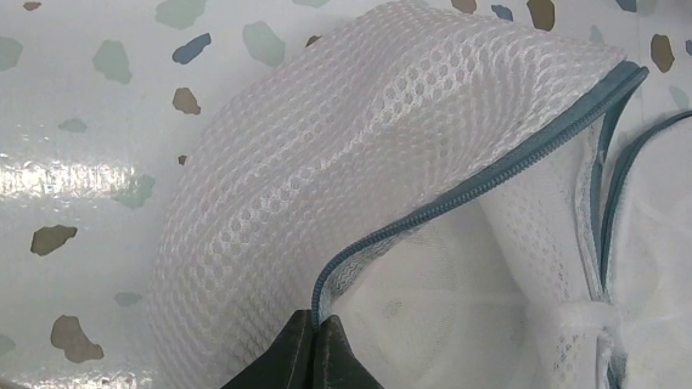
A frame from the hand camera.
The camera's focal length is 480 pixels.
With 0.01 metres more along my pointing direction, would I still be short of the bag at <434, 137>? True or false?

True.

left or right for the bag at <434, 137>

Hmm, right.

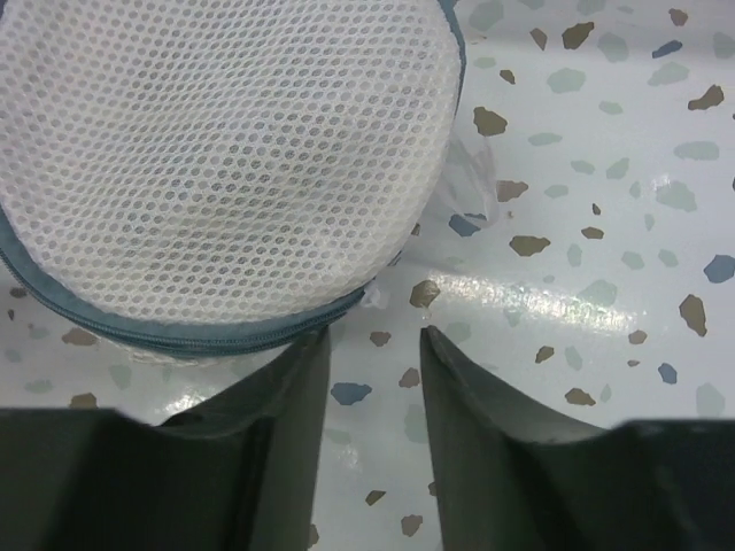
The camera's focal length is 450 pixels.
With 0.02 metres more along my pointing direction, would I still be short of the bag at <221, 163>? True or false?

True.

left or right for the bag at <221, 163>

Hmm, left.

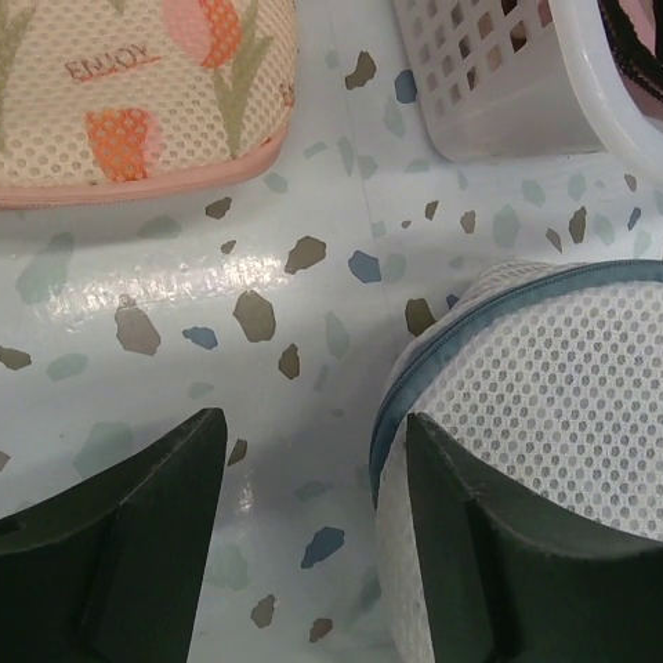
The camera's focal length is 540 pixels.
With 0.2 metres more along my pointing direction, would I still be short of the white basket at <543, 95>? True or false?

False.

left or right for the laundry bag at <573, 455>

Hmm, right.

